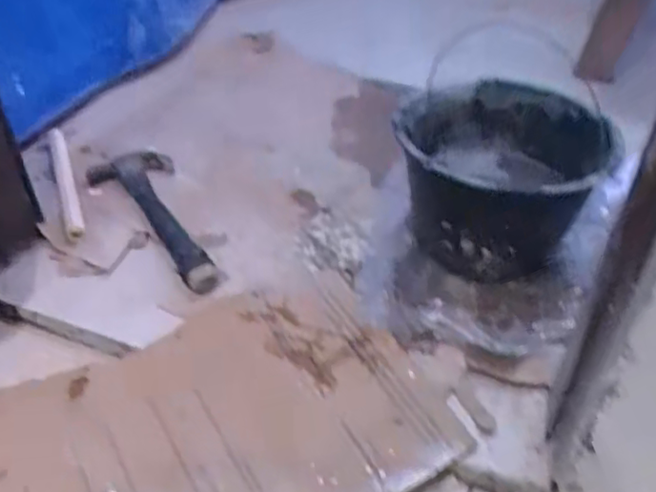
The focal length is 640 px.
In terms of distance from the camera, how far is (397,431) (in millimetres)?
654

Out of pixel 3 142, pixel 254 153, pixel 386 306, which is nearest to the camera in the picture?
pixel 386 306

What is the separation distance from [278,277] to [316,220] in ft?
0.421

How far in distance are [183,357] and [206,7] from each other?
40.80 inches

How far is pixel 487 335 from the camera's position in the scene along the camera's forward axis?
2.361 feet

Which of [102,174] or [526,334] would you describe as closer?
[526,334]

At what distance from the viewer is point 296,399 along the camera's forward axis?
0.664 meters

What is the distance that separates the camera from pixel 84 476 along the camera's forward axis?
62.5 centimetres

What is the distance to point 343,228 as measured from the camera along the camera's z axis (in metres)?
0.887

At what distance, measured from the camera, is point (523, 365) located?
69.3 cm

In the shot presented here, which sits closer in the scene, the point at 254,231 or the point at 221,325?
the point at 221,325

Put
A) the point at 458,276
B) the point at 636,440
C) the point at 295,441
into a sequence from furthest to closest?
the point at 458,276, the point at 295,441, the point at 636,440

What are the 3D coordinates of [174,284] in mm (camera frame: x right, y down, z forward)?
(-191, 48, 804)

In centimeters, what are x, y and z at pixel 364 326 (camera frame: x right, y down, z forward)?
(4.1, 9.0, 71.6)

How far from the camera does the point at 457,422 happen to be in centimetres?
65.7

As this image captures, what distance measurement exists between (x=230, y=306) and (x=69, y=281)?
23.2 cm

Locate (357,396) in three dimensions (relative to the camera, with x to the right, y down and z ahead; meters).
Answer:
(0.030, 0.156, 0.666)

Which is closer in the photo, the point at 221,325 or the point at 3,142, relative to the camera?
the point at 221,325

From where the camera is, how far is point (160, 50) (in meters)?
1.346

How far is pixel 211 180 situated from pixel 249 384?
0.424m

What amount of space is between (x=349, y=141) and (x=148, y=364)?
1.930ft

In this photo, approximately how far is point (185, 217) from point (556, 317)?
1.812ft

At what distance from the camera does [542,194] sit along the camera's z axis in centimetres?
69.7
